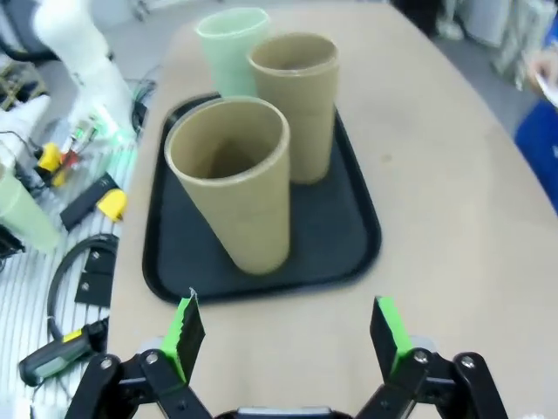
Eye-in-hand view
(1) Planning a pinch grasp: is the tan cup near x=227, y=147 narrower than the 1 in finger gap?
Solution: no
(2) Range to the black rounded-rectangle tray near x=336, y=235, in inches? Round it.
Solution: 13 in
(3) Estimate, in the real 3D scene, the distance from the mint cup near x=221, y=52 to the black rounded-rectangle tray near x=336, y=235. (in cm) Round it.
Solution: 24 cm
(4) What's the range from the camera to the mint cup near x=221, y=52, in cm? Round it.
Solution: 32 cm
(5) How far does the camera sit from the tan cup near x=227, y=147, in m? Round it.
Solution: 0.27 m
